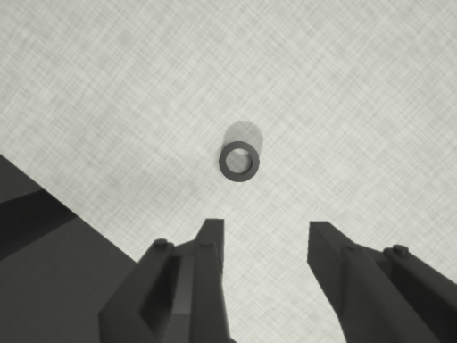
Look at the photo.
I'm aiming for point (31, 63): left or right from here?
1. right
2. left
2
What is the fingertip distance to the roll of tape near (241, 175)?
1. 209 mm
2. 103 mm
1
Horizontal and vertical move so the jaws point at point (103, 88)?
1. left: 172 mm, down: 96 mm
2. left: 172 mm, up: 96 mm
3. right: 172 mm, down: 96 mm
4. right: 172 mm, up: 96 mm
2
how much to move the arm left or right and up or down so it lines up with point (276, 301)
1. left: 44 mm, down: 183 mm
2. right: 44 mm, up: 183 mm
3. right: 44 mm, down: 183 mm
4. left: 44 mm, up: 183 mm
3
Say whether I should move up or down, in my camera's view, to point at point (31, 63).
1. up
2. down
1
